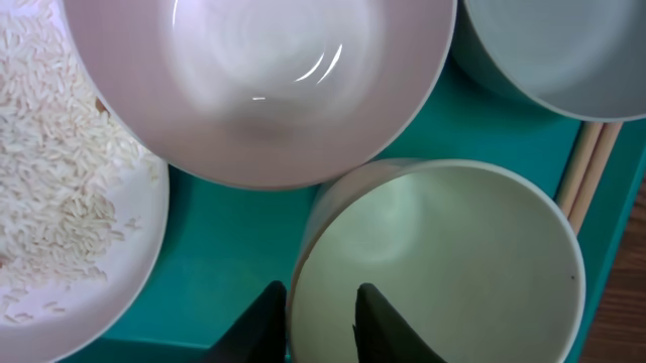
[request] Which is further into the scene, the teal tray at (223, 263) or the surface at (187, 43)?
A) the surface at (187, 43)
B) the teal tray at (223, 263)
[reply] B) the teal tray at (223, 263)
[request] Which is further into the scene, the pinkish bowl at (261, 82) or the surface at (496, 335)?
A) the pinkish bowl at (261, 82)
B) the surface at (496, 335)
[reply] A) the pinkish bowl at (261, 82)
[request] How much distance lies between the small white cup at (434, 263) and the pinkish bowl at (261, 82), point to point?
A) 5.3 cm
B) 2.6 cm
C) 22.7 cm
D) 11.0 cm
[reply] D) 11.0 cm
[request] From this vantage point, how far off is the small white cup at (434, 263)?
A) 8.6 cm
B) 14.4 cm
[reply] B) 14.4 cm
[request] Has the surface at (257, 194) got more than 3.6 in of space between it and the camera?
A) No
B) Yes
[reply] B) Yes
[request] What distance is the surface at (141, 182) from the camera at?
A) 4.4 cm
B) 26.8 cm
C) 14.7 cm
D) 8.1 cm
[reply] C) 14.7 cm
